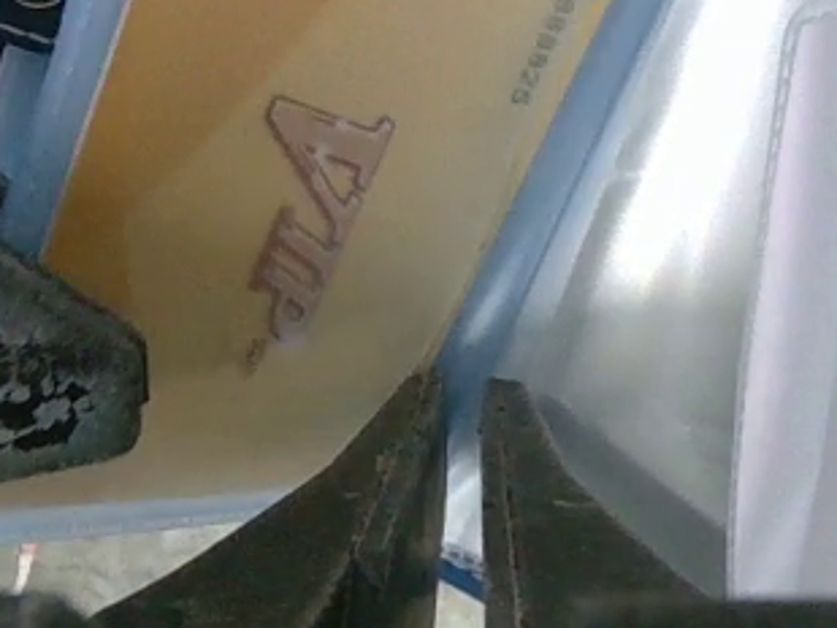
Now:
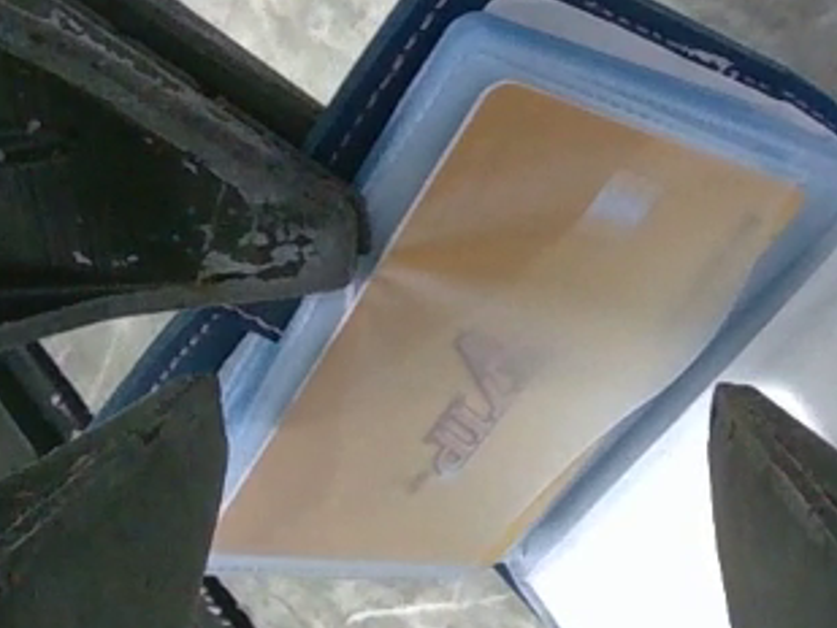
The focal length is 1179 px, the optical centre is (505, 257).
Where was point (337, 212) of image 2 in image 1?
moved
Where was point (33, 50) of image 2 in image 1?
moved
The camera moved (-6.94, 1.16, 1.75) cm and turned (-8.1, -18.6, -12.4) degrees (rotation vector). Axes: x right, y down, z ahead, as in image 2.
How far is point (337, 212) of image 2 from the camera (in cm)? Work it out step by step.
Match in image 1: it moved, so can't triangulate
Depth by eye ≈ 13.6 cm
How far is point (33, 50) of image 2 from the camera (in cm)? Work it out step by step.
Match in image 1: it moved, so can't triangulate
Depth by eye ≈ 11.1 cm
